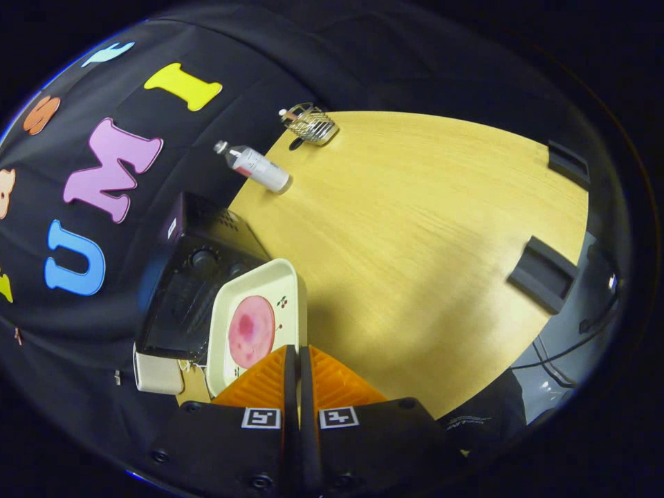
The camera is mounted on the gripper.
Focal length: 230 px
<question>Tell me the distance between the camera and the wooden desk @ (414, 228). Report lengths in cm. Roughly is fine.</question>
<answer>28cm</answer>
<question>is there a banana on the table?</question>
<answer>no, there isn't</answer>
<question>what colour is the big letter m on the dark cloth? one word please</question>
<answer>purple</answer>
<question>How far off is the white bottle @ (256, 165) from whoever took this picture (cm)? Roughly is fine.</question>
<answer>42cm</answer>
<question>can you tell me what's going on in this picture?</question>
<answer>a gripper with orange fingers is over a wooden table with a cream tray holding something round and pink, a bottle, a wire basket and a black appliance, with colourful letters on a dark cloth nearby.</answer>
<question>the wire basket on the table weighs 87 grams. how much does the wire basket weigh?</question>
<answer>87 grams</answer>
